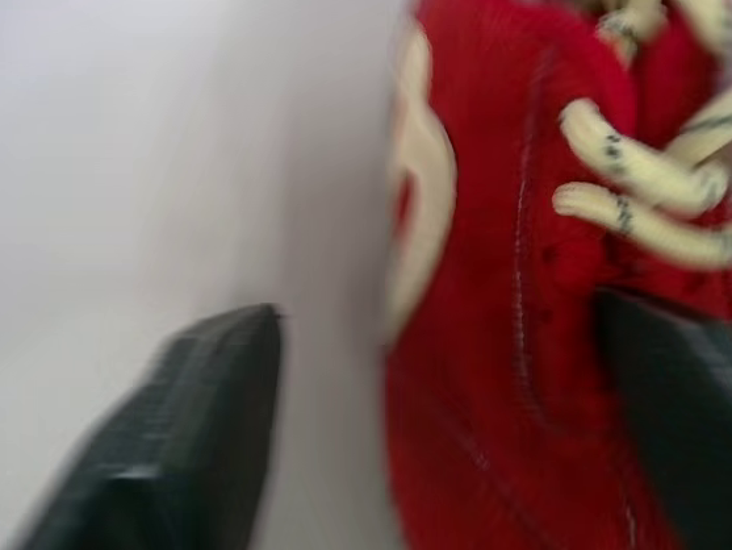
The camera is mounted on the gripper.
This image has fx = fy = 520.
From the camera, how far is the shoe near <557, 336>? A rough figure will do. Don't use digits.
four inches
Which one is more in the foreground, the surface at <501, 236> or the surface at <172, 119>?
the surface at <501, 236>
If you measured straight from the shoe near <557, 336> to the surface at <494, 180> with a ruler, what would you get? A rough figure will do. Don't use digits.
one inch
